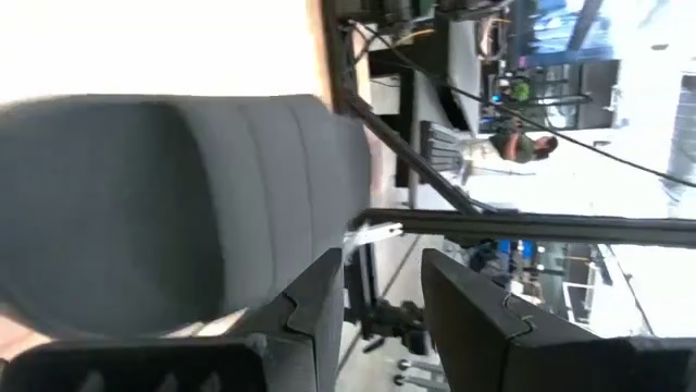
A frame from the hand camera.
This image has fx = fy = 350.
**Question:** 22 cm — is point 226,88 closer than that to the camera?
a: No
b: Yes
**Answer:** a: No

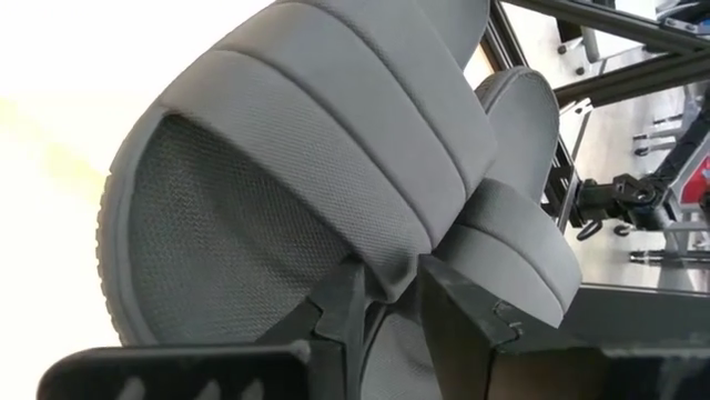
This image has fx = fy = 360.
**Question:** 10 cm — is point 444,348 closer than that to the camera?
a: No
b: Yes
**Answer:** b: Yes

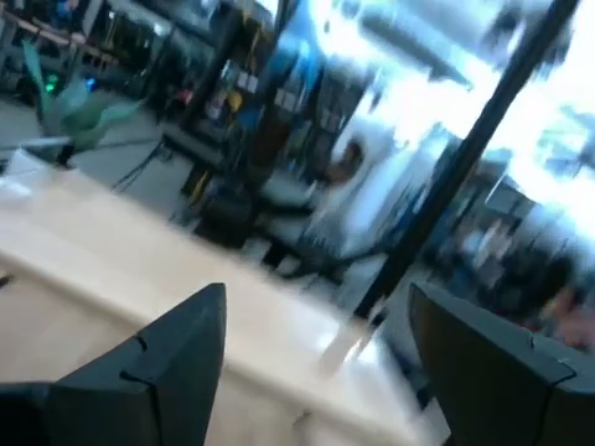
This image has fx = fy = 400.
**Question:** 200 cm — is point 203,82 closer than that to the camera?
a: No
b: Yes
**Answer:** b: Yes

